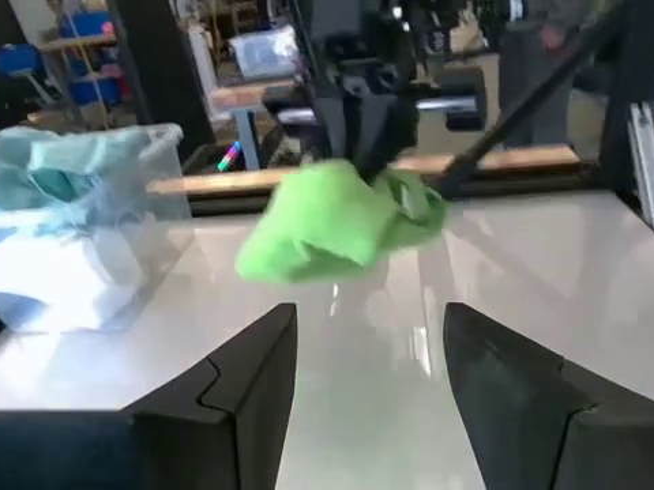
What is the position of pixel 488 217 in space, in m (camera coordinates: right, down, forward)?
(0.210, -0.036, 0.569)

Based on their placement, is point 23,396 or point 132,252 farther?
point 132,252

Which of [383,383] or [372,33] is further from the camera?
[383,383]

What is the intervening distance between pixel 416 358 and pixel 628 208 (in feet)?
1.21

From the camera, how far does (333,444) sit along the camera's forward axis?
31.7 centimetres

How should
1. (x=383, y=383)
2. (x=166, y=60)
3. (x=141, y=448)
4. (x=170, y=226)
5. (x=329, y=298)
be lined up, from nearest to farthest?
(x=141, y=448) < (x=383, y=383) < (x=329, y=298) < (x=170, y=226) < (x=166, y=60)

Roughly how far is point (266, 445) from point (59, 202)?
0.43 meters

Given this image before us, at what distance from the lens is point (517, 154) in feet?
2.22

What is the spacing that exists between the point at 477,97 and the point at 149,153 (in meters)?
0.35

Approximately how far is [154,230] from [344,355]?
28.4cm

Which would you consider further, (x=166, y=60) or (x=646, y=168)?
(x=166, y=60)

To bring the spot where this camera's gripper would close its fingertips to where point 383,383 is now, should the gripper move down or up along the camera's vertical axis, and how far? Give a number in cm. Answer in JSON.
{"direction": "down", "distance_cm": 9.3}

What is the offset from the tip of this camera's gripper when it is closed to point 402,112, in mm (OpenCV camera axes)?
(42, -116, 209)

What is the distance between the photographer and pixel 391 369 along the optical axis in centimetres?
36.9

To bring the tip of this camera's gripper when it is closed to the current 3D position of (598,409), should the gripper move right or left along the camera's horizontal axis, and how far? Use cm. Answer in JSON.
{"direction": "right", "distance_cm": 2.4}

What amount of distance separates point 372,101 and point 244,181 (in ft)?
1.55

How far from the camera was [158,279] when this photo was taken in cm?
53.9

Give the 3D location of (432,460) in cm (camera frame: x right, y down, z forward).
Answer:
(7.2, 14.6, 29.5)

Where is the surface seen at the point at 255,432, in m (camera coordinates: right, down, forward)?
(-0.011, 0.029, 0.067)

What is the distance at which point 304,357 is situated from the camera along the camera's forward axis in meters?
0.40

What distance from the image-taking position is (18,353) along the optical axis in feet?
1.50

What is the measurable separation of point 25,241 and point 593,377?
472 millimetres

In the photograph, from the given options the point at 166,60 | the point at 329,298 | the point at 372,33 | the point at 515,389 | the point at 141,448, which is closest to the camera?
the point at 141,448

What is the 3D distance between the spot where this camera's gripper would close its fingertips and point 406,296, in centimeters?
35.2

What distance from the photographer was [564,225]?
0.52m

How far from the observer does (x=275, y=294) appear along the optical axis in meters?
0.49

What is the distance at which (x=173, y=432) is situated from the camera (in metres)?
0.04
